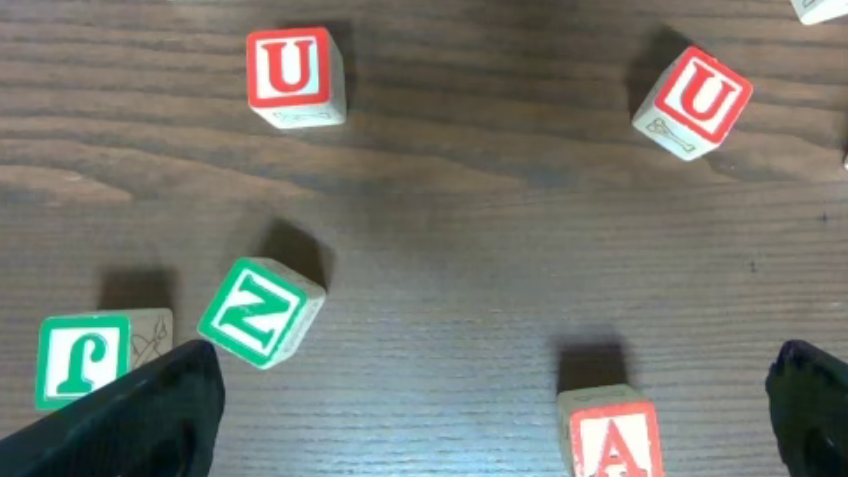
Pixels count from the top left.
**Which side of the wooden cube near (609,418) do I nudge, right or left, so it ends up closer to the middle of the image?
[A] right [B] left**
[A] right

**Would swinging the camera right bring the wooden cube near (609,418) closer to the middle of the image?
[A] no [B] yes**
[B] yes

